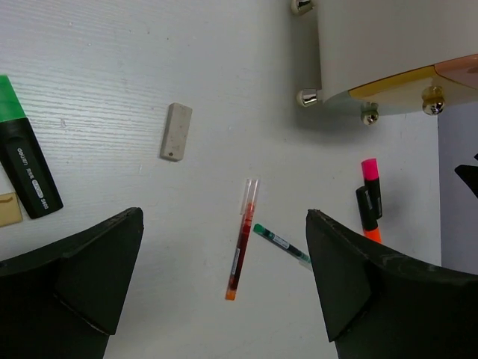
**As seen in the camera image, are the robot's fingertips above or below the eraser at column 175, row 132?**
below

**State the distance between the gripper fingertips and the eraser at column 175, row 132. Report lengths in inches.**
6.3

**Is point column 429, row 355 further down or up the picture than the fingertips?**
down

